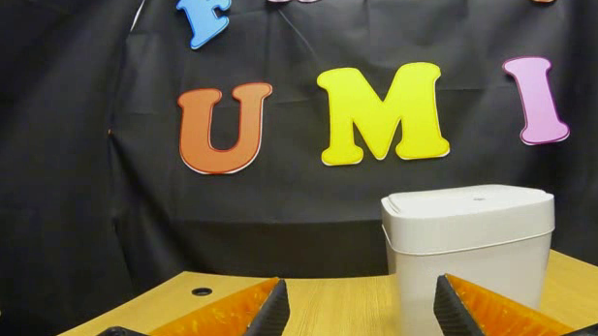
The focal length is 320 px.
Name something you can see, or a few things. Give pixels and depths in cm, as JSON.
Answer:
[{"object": "white desktop bin", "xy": [469, 272], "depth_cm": 26.2}]

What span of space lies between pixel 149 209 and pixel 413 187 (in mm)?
799

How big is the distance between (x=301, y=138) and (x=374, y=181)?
23.9 cm

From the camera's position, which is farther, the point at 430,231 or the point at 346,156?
the point at 346,156

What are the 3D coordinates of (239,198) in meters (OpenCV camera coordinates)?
(-0.169, 0.096, 0.861)

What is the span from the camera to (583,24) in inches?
22.25

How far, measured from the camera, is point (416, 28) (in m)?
0.820

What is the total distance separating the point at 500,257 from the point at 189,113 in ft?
2.985

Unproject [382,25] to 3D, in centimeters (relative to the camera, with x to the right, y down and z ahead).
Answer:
(24.0, -50.3, 84.2)

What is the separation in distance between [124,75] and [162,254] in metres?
0.674

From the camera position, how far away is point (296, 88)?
0.876 m

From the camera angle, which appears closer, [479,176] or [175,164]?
[479,176]

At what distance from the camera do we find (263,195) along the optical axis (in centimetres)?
85.1

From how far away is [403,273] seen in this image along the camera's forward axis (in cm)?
29.2

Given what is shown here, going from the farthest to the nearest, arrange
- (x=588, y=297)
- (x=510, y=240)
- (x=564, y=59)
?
1. (x=564, y=59)
2. (x=588, y=297)
3. (x=510, y=240)

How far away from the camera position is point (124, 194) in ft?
2.946

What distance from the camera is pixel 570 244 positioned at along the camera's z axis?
2.016 feet

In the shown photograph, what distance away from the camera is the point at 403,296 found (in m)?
0.296
